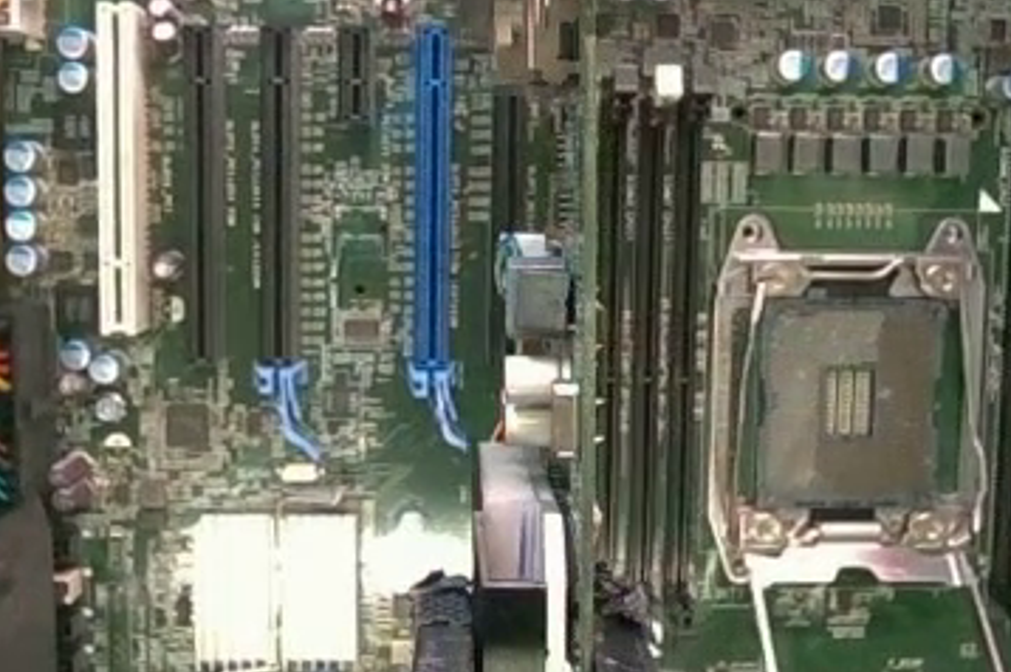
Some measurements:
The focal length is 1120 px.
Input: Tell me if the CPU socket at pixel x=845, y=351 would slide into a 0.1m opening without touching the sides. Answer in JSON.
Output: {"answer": true}
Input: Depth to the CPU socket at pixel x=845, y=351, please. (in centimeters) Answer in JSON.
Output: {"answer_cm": 30.7}
